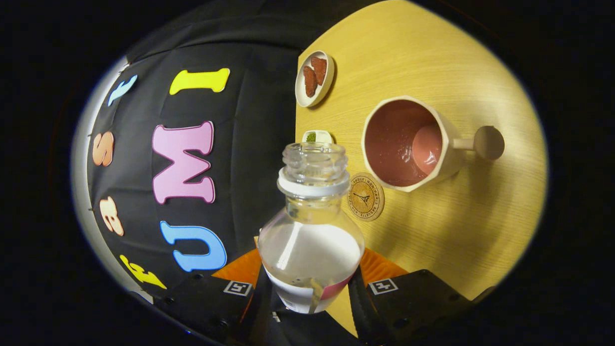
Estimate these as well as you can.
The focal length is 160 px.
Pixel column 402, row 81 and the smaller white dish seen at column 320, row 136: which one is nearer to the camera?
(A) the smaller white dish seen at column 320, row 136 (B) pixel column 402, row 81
B
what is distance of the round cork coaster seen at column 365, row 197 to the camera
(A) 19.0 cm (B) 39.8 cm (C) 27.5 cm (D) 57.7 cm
C
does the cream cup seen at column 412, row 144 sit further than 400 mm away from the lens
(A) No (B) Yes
A
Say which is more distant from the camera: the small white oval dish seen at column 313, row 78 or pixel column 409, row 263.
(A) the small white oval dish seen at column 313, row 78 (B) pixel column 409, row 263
A
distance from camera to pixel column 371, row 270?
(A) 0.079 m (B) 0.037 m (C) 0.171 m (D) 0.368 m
A
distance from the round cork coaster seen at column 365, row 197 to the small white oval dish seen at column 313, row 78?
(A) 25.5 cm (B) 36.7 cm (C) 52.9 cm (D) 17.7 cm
B
